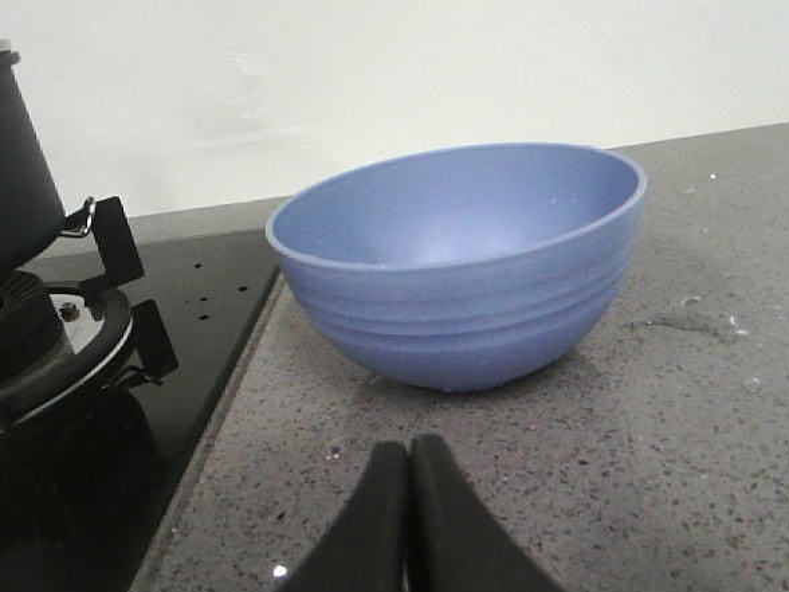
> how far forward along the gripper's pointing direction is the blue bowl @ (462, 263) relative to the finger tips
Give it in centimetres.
Close to 9.6 centimetres.
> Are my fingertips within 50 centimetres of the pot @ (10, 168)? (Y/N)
Y.
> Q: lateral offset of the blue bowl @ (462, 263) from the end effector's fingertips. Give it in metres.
My estimate is 0.016 metres to the right.
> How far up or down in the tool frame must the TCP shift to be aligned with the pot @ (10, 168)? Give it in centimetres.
The gripper should go 2.8 centimetres up.
